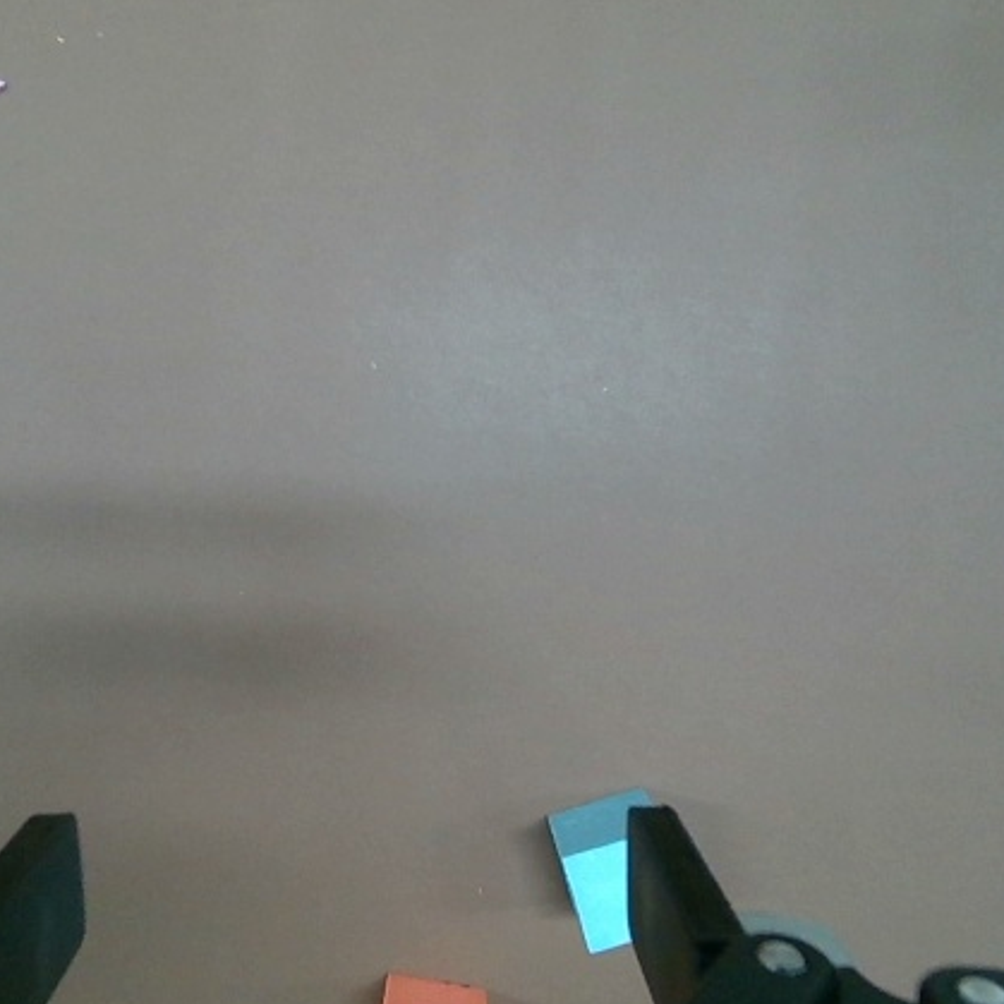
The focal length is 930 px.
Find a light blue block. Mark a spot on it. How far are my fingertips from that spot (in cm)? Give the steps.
Where the fingertips would meet: at (356, 820), depth ≈ 16.4 cm
Light blue block: at (595, 873), depth ≈ 51.0 cm
Ahead = object depth - fingertip depth = 51.0 - 16.4 = 34.6 cm
Right of the fingertips ≈ 10.9 cm
Down from the fingertips ≈ 15.6 cm
Distance = √(ahead² + right² + down²) = √(34.6² + 10.9² + 15.6²) = 39.5 cm
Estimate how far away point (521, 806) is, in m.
0.57
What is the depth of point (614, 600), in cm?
55.8
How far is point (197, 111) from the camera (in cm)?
53.6
